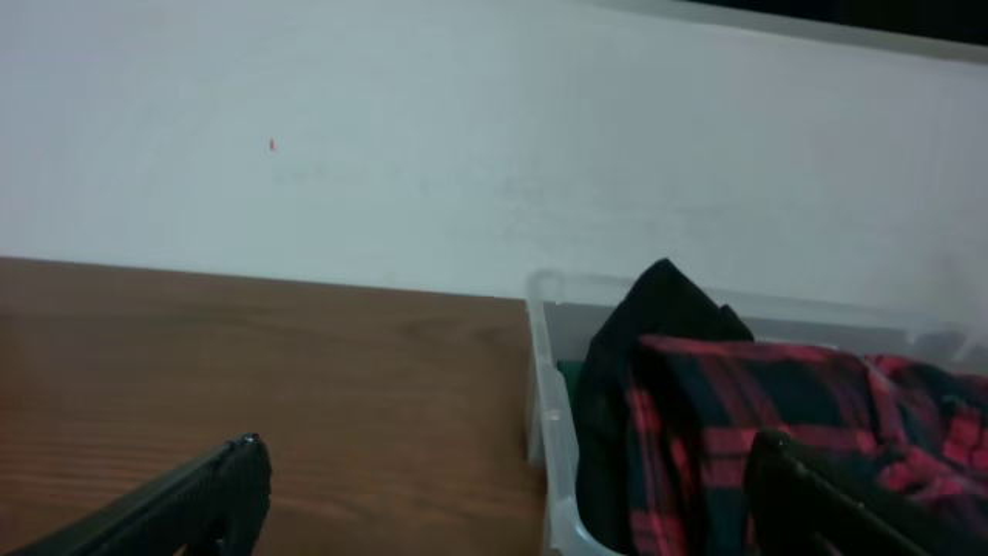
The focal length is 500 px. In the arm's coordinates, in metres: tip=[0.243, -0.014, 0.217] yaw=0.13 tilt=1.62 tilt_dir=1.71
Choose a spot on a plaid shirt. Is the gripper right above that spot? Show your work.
Plaid shirt: at (889, 414)
Spot straight below the gripper: below the picture
Gap right in the picture ≈ 0.236 m
Gap up in the picture ≈ 0.155 m
Picture right, in the arm's axes = (cos(yaw), sin(yaw)) = (cos(0.13), sin(0.13)) = (0.992, 0.130)
Picture up, in the arm's axes = (-sin(yaw), cos(yaw)) = (-0.130, 0.992)
Move = gap right × picture right + gap up × picture up = 0.236 × (0.992, 0.130) + 0.155 × (-0.130, 0.992) = (0.214, 0.184) m
New position = tip + move = (0.243, -0.014) + (0.214, 0.184) = (0.457, 0.170) m
Length of the move = √(0.214² + 0.184²) = 0.282 m
Lined up (within 0.02 m)? 0.282 ≥ 0.02, so no
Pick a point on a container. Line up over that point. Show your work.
Container: at (571, 300)
Spot straight below the gripper: below the picture
Gap right in the picture ≈ 0.079 m
Gap up in the picture ≈ 0.309 m
Picture right, in the arm's axes = (cos(yaw), sin(yaw)) = (cos(0.13), sin(0.13)) = (0.992, 0.130)
Picture up, in the arm's axes = (-sin(yaw), cos(yaw)) = (-0.130, 0.992)
Move = gap right × picture right + gap up × picture up = 0.079 × (0.992, 0.130) + 0.309 × (-0.130, 0.992) = (0.038, 0.317) m
New position = tip + move = (0.243, -0.014) + (0.038, 0.317) = (0.281, 0.303) m
Length of the move = √(0.038² + 0.317²) = 0.319 m
Lined up to begin with (within 0.02 m)? 0.319 ≥ 0.02, so no
